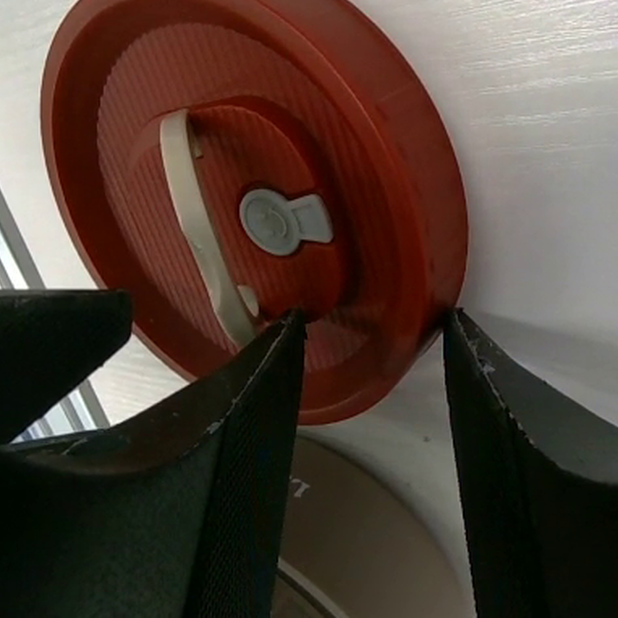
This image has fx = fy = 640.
> Determine how far the end effector tips are from the red round lid. Measure in centimeters.
4.8 centimeters
